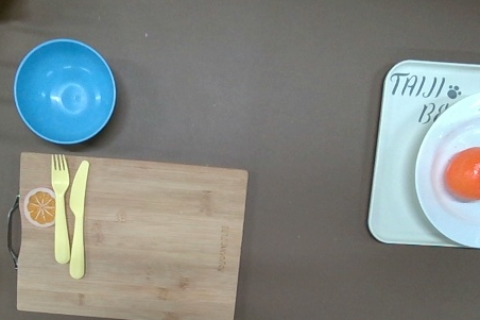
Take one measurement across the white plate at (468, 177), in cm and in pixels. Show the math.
Physical size: about 22.0 cm
Endpoints: (468, 97), (468, 246)
Size in pixels = 246 - 97 = 149 px
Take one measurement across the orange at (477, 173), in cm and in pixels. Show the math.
Physical size: about 7.3 cm
Endpoints: (477, 147), (477, 199)
Size in pixels = 199 - 147 = 52 px
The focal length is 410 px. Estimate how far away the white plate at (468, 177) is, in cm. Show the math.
Depth = focal length * physical size / size in pixels = 410 * 22.0 / 149 = 60.5 cm
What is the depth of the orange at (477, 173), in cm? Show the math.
Depth = focal length * physical size / size in pixels = 410 * 7.3 / 52 = 57.6 cm
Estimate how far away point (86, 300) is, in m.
0.62
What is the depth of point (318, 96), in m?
0.59
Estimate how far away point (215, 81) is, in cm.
59.2
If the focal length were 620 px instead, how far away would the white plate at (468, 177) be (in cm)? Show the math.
Depth = focal length * physical size / size in pixels = 620 * 22.0 / 149 = 91.5 cm
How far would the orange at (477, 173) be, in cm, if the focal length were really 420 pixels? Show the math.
Depth = focal length * physical size / size in pixels = 420 * 7.3 / 52 = 59.0 cm
